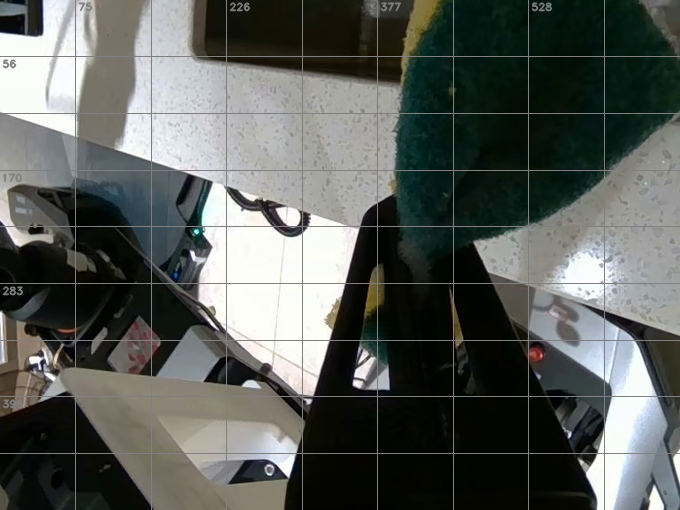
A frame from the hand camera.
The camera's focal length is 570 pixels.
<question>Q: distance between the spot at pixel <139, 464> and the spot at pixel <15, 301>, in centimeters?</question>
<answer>34.3 cm.</answer>
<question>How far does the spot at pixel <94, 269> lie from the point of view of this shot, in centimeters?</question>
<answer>61.9 cm.</answer>
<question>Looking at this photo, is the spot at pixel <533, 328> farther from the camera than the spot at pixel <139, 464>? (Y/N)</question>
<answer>Y.</answer>
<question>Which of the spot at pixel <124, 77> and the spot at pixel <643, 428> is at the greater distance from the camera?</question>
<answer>The spot at pixel <643, 428>.</answer>
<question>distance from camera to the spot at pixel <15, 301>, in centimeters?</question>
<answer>54.9 cm.</answer>
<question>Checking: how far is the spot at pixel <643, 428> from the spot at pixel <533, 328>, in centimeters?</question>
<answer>21.9 cm.</answer>
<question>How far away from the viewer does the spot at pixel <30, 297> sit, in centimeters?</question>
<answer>56.3 cm.</answer>
